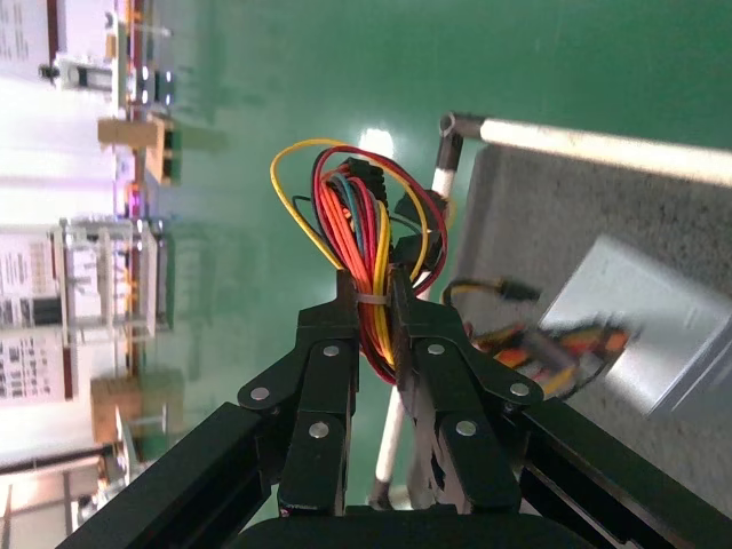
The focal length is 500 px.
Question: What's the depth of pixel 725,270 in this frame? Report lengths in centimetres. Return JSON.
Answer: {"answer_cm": 50.8}

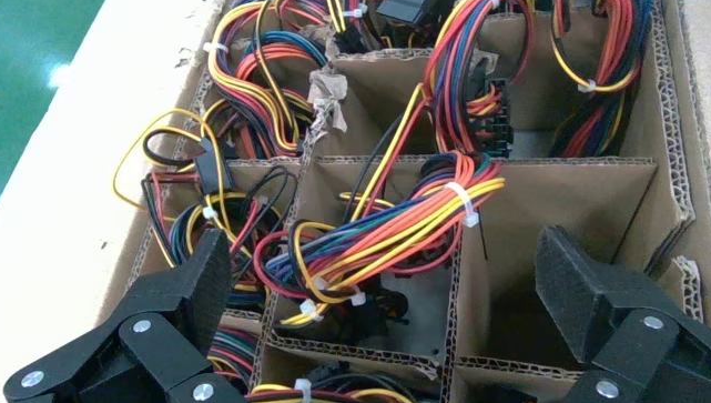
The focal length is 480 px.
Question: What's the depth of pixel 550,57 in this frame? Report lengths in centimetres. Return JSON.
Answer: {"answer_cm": 25.6}

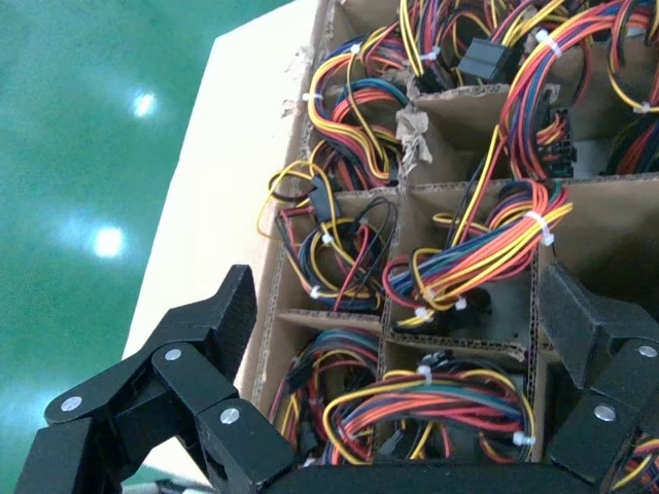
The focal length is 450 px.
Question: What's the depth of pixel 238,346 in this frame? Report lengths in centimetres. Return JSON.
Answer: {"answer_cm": 13.8}

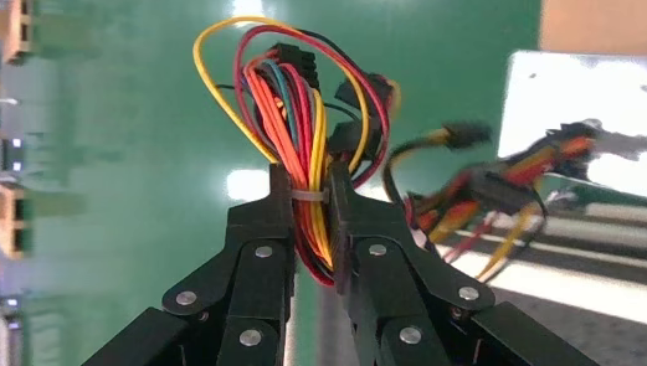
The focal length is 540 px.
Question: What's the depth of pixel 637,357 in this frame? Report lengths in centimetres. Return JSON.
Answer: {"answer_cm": 49.1}

